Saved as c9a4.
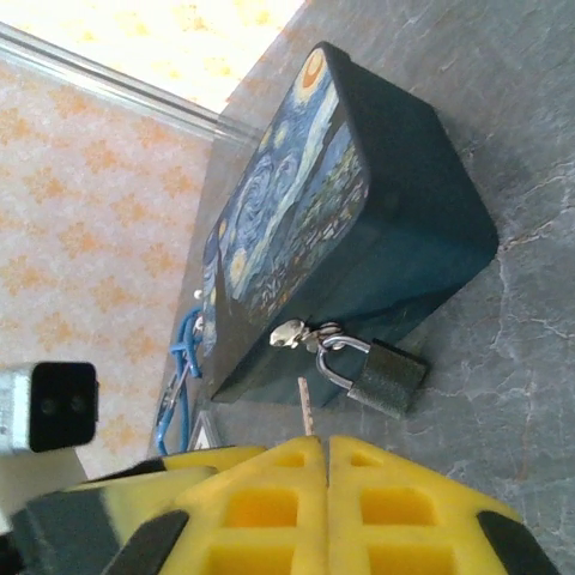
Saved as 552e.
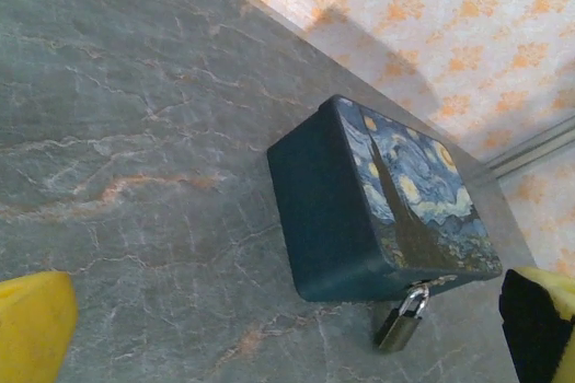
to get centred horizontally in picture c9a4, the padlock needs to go left.
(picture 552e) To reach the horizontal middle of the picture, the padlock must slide left.
